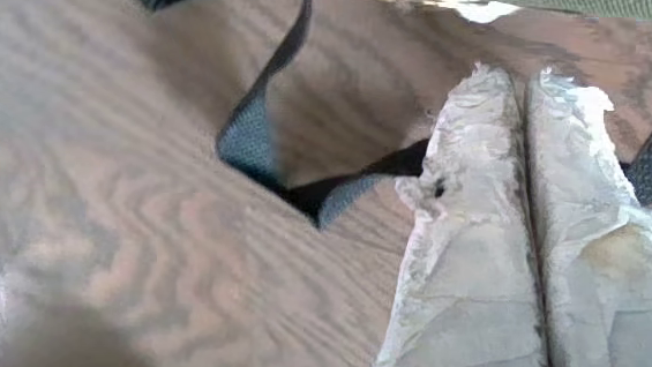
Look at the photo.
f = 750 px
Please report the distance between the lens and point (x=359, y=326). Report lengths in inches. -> 14.2 inches.
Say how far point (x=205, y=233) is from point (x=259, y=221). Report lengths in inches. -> 1.6 inches.
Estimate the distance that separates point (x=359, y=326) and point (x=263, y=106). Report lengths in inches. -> 4.4 inches.
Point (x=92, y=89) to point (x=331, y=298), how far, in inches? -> 7.0 inches.
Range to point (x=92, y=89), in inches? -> 17.0 inches.
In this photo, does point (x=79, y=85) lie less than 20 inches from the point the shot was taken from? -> Yes.
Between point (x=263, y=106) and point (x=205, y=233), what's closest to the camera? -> Point (x=263, y=106).
